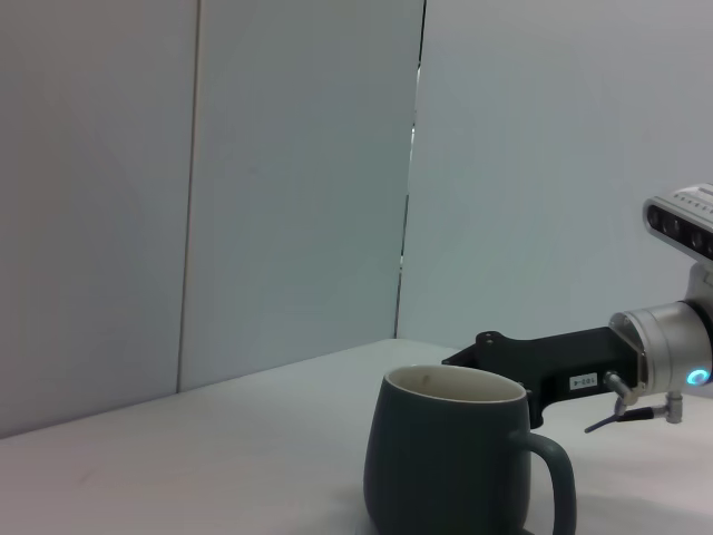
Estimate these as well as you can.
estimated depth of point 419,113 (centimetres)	92.0
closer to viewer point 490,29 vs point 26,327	point 26,327
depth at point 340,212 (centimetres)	79.1
